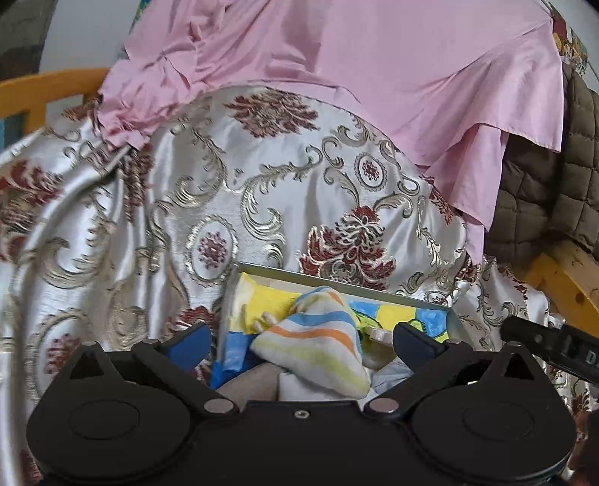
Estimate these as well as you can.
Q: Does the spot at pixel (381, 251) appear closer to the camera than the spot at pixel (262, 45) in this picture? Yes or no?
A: Yes
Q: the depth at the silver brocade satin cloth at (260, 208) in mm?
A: 361 millimeters
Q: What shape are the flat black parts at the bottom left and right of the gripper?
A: They are rounded, almost like discs.
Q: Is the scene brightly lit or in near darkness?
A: Fairly brightly lit
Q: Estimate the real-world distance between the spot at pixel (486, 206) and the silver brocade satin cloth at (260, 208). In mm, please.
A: 527 millimeters
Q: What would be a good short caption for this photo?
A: Gripper facing a box of cloths
